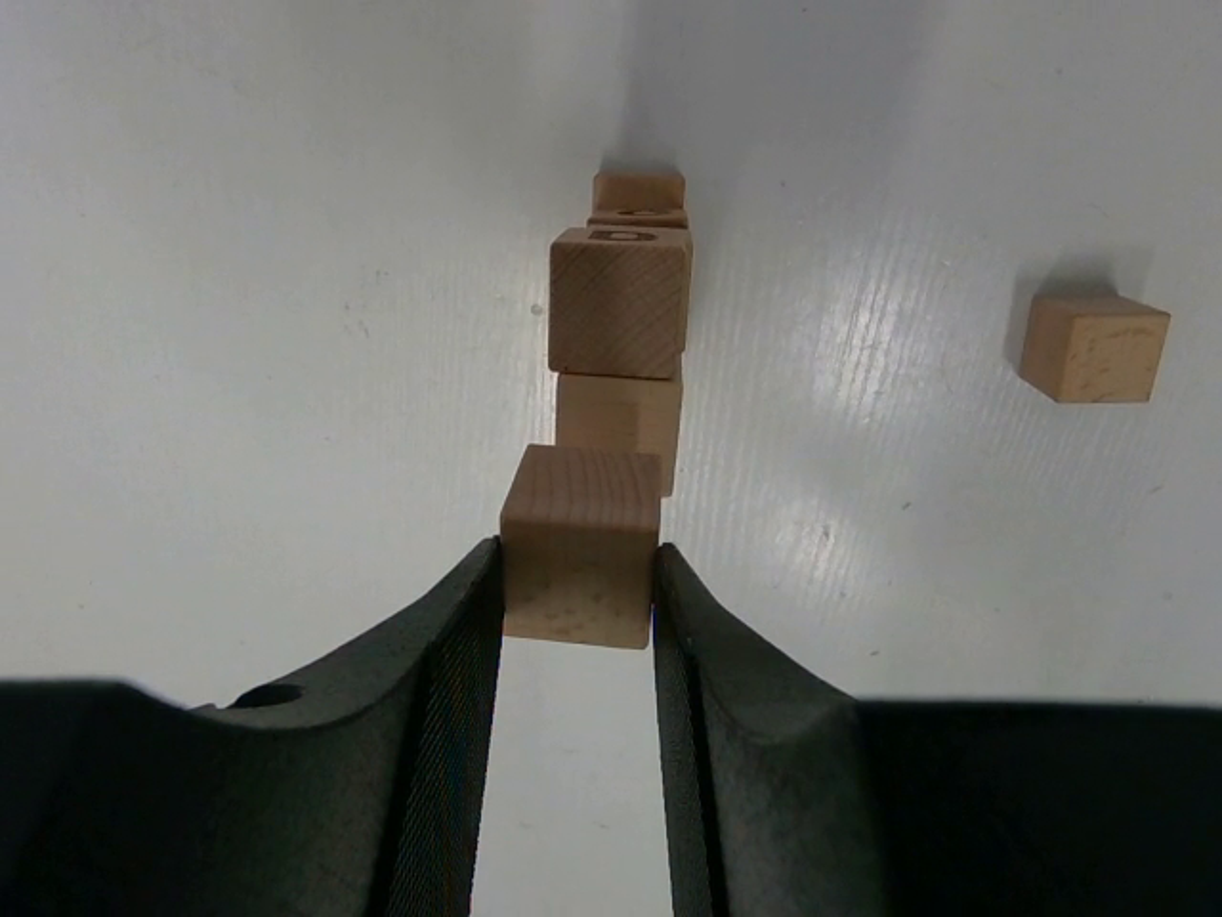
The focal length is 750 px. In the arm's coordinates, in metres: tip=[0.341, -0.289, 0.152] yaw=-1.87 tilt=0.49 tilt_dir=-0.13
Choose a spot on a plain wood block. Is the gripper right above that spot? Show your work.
Plain wood block: pixel (604, 411)
Where the gripper would land: (578, 552)
Error right in the image ~ 0.001 m
Error up in the image ~ 0.016 m
Image right, in the arm's axes = (cos(yaw), sin(yaw)) = (cos(-1.87), sin(-1.87)) = (-0.295, -0.956)
Image up, in the arm's axes = (-sin(yaw), cos(yaw)) = (0.956, -0.295)
Move = error right * image right + error up * image up = 0.001 * (-0.295, -0.956) + 0.016 * (0.956, -0.295) = (0.015, -0.006) m
New position = tip + move = (0.341, -0.289) + (0.015, -0.006) = (0.356, -0.295) m
Length of the move = sqrt(0.015**2 + (-0.006)**2) = 0.016 m
Lined up (within 0.02 m)? 0.016 < 0.02, so yes
